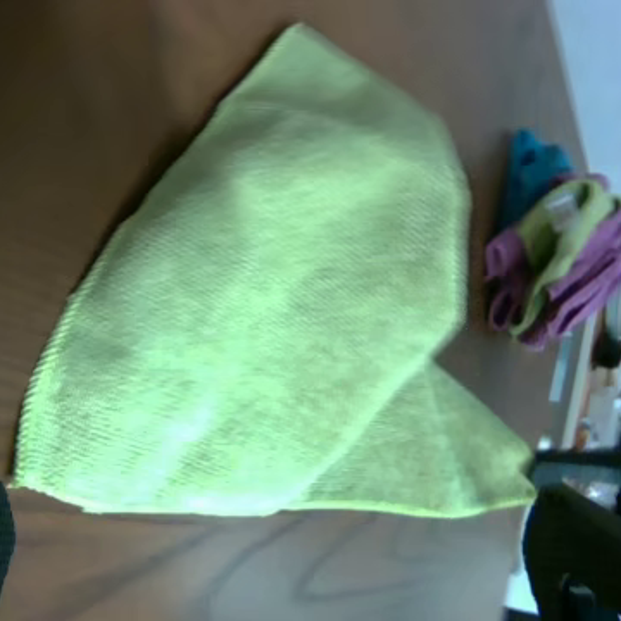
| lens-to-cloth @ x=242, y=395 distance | 22 cm. |
